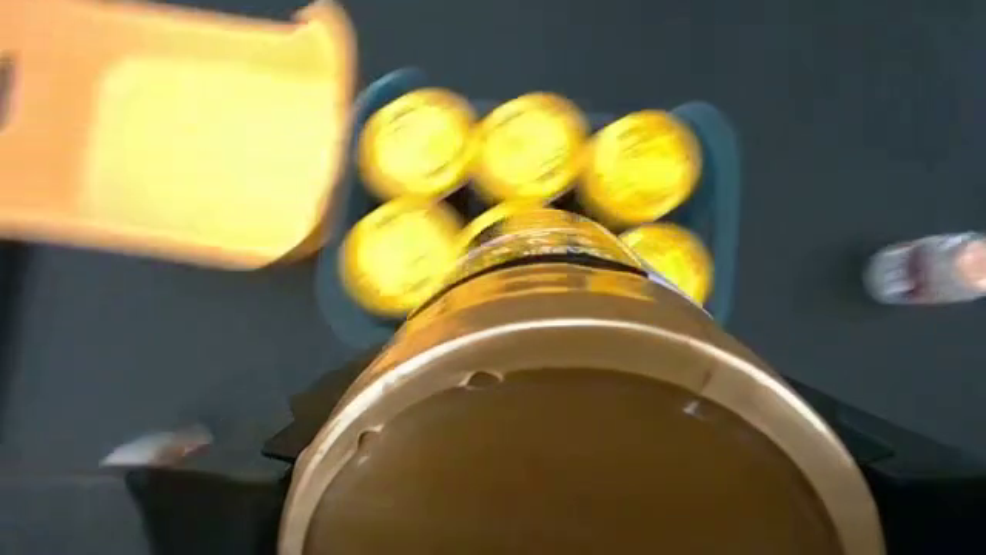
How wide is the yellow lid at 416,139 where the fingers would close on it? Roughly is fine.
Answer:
2 inches
